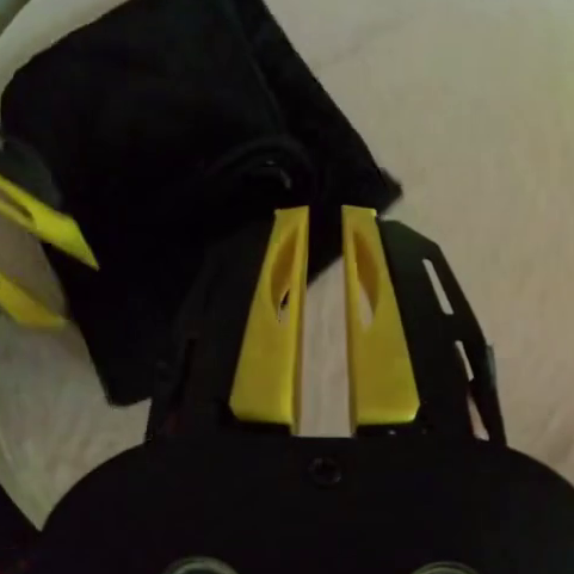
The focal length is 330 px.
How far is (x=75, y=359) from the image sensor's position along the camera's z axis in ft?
0.923

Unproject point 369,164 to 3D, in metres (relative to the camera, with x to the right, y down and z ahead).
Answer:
(0.066, -0.098, 0.252)

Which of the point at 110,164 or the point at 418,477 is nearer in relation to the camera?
the point at 418,477

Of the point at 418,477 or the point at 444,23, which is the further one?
the point at 444,23

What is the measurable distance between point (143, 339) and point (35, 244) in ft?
0.517

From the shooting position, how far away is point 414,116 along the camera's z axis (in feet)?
0.860

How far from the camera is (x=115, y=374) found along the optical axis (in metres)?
0.268

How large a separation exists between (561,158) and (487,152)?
0.288 ft

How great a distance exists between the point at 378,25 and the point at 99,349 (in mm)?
424

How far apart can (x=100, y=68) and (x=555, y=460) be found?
0.583 metres

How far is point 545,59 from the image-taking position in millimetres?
251

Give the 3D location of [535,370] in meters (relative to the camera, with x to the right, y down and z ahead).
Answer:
(0.200, 0.079, 0.228)

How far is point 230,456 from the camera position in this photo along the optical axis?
0.184ft

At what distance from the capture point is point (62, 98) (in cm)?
27.8

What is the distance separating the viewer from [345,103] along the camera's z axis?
0.270m

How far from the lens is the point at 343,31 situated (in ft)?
0.918

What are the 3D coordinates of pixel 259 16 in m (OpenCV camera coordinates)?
(-0.038, -0.287, 0.282)

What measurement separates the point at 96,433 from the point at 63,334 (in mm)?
95

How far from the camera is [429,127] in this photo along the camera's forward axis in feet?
0.852

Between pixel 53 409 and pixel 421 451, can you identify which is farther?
pixel 53 409

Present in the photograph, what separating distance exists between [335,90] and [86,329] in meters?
0.315
